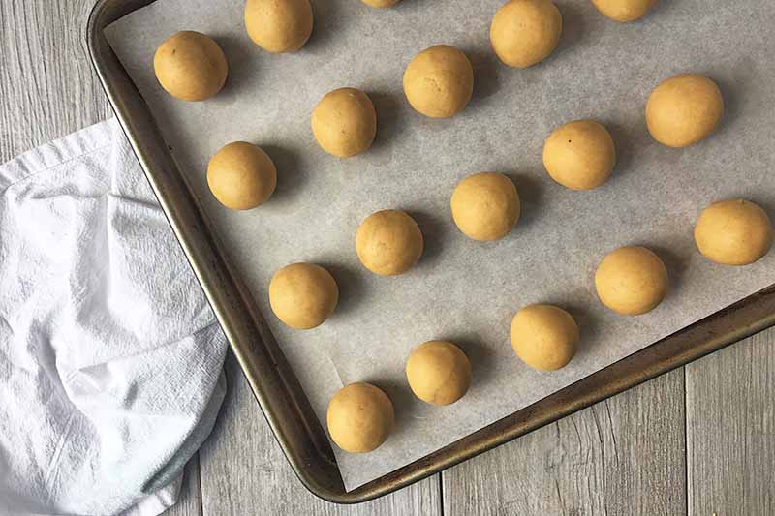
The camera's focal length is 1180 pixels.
how wide would u say the dough ball at [684, 109] is
A rough figure will do.
Answer:
Somewhere near 33 millimeters.
how far away is the wood plank at [585, 463] from the camera in this shot
A rough figure will do.
Answer:
528 millimeters from the camera.
